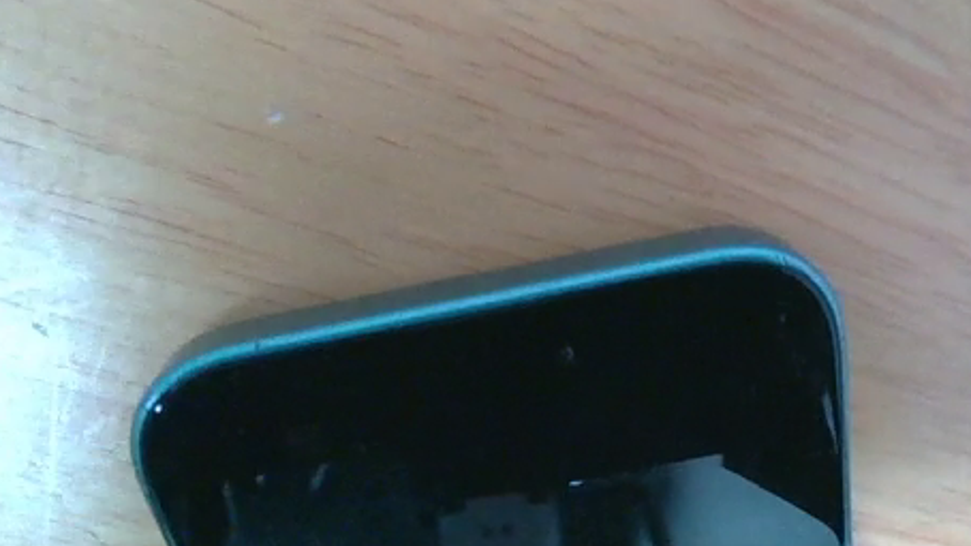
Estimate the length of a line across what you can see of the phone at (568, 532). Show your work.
True span ≈ 7.5 cm
Edges: (170, 543), (850, 525)
Apparent span = √((850 - 170)² + (543 - 525)²) = 680 px
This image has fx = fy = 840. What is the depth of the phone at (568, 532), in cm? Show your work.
Distance from the camera = focal length · true span / apparent span = 840 · 7.5 / 680 = 9.3 cm
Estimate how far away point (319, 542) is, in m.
0.087
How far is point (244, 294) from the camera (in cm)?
8.5
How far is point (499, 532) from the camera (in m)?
0.091
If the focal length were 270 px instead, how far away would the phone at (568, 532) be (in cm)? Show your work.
Distance from the camera = focal length · true span / apparent span = 270 · 7.5 / 680 = 3.0 cm
